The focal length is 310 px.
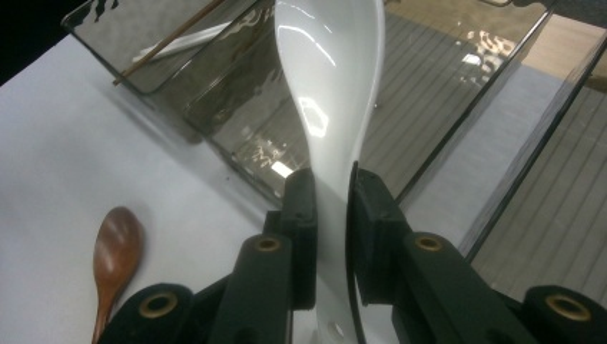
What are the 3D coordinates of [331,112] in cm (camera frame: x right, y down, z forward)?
(0.8, -1.7, 9.1)

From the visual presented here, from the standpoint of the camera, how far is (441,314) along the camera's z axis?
0.051 meters

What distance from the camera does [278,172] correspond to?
26.8 cm

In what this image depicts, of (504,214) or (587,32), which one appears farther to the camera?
(587,32)

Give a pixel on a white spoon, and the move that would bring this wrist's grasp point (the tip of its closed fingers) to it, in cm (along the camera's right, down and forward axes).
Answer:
(329,79), offset (-0.1, -3.4, -2.1)

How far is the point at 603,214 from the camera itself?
215 mm

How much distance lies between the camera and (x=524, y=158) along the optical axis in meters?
0.239

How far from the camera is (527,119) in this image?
0.833 ft

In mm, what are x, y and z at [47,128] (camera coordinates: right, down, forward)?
(-281, -48, 340)

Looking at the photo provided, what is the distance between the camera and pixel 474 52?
290 millimetres

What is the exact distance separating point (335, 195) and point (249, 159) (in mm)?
197

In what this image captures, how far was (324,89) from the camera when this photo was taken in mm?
92

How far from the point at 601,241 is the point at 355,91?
0.232 meters

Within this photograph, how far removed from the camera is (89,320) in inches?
9.50

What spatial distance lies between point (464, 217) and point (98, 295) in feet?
0.934

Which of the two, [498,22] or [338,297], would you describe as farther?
[498,22]
